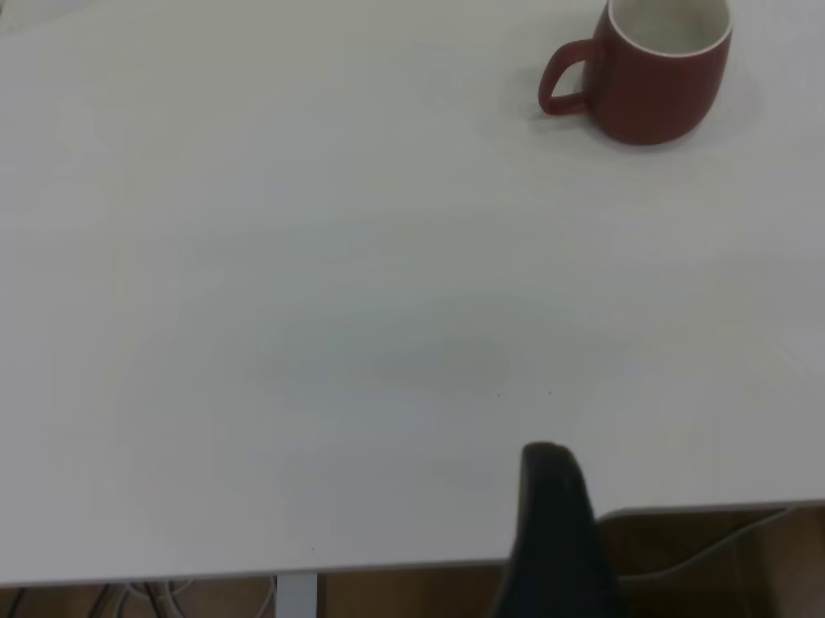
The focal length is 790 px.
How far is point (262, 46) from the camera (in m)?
0.631
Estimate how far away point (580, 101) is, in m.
0.566
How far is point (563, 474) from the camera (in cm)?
11.5
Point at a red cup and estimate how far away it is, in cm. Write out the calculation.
Pixel: (654, 58)
Edges: (544, 72), (722, 72)
Size in the image = 722 - 544 = 178 px
Physical size ≈ 11.5 cm
Depth = focal length × physical size / size in the image = 790 × 11.5 / 178 = 51.0 cm
